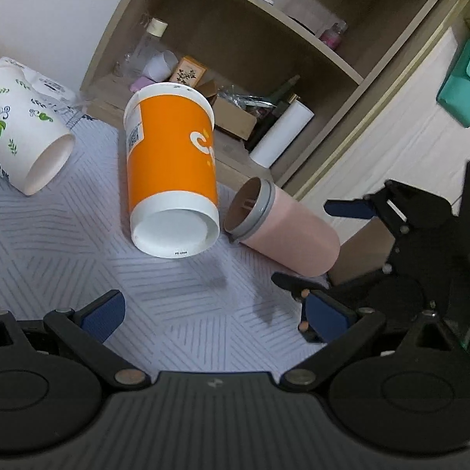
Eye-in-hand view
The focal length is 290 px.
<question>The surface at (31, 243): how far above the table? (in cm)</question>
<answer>0.0 cm</answer>
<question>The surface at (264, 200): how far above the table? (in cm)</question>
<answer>5.4 cm</answer>
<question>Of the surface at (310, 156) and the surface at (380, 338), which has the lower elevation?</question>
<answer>the surface at (310, 156)</answer>
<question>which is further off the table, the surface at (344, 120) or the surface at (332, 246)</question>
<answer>the surface at (344, 120)</answer>
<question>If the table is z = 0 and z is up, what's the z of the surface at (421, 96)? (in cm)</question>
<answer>29.8 cm</answer>
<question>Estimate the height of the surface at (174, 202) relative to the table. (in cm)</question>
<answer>5.3 cm</answer>
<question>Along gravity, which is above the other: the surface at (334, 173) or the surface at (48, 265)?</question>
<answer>the surface at (334, 173)</answer>
